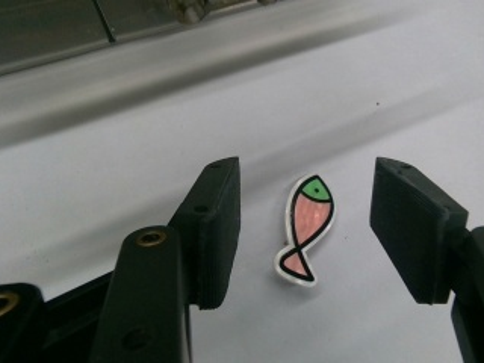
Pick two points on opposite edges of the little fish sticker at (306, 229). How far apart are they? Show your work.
Real span ≈ 1.8 cm
Edge pixels: (287, 225), (324, 233)
Span in the image = √((324 − 287)² + (233 − 225)²) = 38 px
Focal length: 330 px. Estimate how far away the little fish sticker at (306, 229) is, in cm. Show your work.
Depth = focal length × real span ÷ span in the image = 330 × 1.8 ÷ 38 = 15.6 cm
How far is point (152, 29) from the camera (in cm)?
10.4
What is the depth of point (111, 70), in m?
0.178
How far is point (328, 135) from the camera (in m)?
0.179
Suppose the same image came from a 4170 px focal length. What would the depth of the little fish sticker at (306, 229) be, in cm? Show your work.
Depth = focal length × real span ÷ span in the image = 4170 × 1.8 ÷ 38 = 197.5 cm
